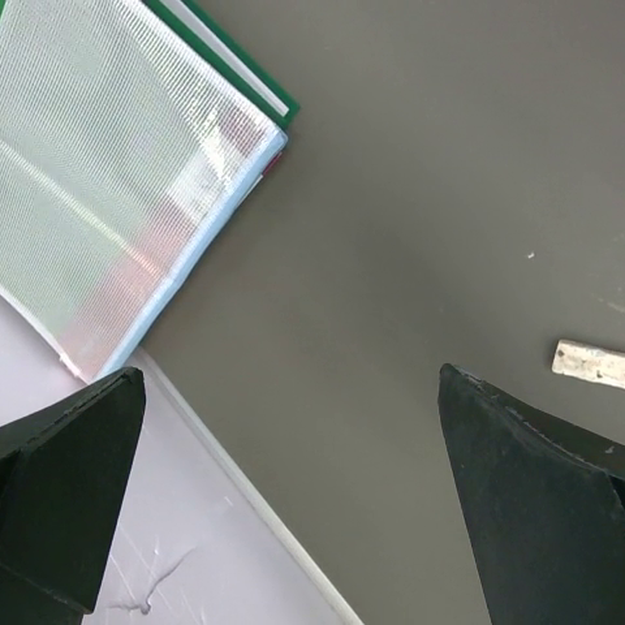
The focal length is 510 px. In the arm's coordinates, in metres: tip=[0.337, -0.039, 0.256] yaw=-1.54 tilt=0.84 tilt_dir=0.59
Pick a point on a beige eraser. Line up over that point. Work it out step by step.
Beige eraser: pixel (581, 361)
Where the gripper would land: (470, 285)
Gap right in the picture ≈ 0.071 m
Gap up in the picture ≈ -0.041 m
Picture right, in the arm's axes = (cos(yaw), sin(yaw)) = (cos(-1.54), sin(-1.54)) = (0.031, -1.000)
Picture up, in the arm's axes = (-sin(yaw), cos(yaw)) = (1.000, 0.031)
Move = gap right × picture right + gap up × picture up = 0.071 × (0.031, -1.000) + (-0.041) × (1.000, 0.031) = (-0.039, -0.072) m
New position = tip + move = (0.337, -0.039) + (-0.039, -0.072) = (0.298, -0.111) m
Distance to move = √((-0.039)² + (-0.072)²) = 0.082 m
Lined up before moving (within 0.02 m)? 0.082 ≥ 0.02, so no
